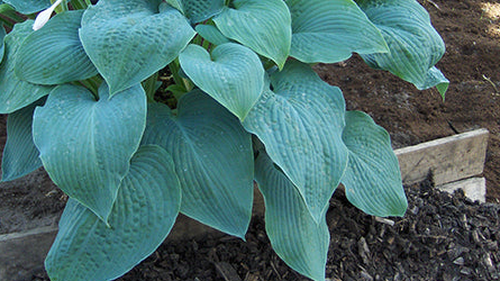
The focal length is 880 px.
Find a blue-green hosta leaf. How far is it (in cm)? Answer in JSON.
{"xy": [303, 132], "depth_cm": 120.2}
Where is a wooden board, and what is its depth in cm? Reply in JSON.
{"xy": [34, 246], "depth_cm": 139.9}
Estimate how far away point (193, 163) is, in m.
1.25
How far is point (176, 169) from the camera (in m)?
1.25
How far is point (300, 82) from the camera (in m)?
1.31
